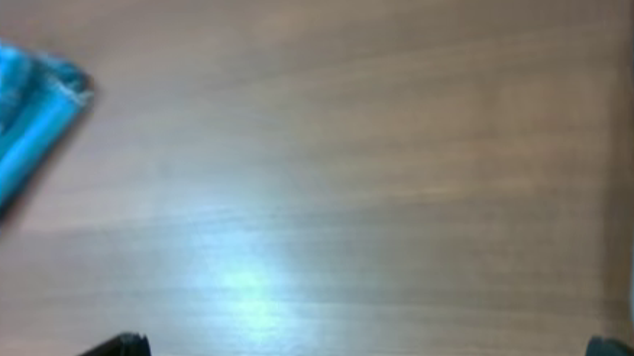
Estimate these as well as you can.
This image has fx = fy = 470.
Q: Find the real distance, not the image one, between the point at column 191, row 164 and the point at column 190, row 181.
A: 2.0 centimetres
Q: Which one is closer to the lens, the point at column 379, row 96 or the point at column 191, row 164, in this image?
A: the point at column 379, row 96
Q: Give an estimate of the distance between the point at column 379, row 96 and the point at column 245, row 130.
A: 14.4 centimetres
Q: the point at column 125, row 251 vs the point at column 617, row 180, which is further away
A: the point at column 125, row 251
